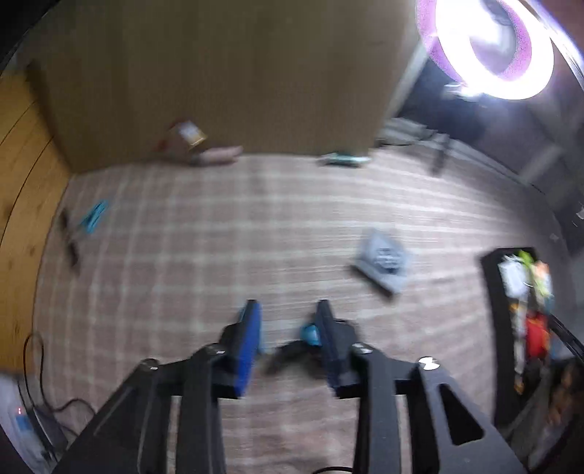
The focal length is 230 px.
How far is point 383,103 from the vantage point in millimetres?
262

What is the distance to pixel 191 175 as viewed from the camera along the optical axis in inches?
10.81

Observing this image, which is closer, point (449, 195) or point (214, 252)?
point (214, 252)

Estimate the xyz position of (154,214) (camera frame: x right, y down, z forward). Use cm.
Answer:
(-16.7, -4.2, 24.2)

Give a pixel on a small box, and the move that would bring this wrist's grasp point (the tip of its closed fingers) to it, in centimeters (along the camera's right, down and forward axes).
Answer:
(188, 135), offset (-14.0, -19.2, 13.3)

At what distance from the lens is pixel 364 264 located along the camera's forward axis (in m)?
0.248

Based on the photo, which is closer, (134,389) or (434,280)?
(134,389)

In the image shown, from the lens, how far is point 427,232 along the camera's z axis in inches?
11.79

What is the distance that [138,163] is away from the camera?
0.271 meters

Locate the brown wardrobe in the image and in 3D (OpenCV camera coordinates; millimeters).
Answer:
(219, 73), at (-87, -220, 210)

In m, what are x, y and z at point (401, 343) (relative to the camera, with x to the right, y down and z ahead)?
(0.132, 0.112, 0.223)

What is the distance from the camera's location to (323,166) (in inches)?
12.46

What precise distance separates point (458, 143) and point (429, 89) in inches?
10.66

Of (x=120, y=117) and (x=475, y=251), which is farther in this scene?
(x=475, y=251)

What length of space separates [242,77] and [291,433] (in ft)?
1.341

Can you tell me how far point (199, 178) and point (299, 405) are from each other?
0.963 ft

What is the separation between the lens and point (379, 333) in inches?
8.87

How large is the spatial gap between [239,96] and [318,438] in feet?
1.352

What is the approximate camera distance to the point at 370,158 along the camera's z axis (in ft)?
1.137
